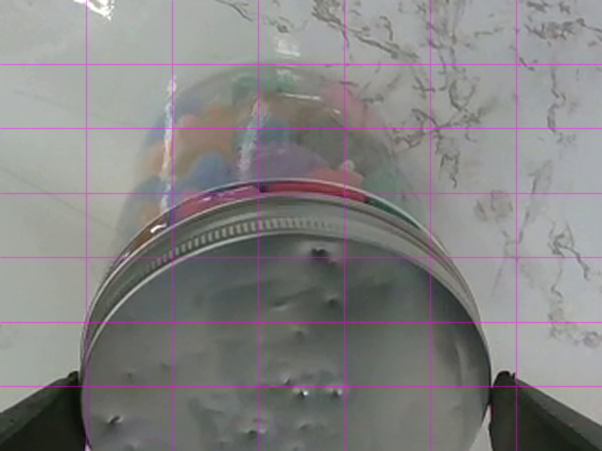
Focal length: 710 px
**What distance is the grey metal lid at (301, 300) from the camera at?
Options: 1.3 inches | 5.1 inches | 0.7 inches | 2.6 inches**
5.1 inches

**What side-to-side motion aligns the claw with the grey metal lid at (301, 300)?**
0.1 inches to the right

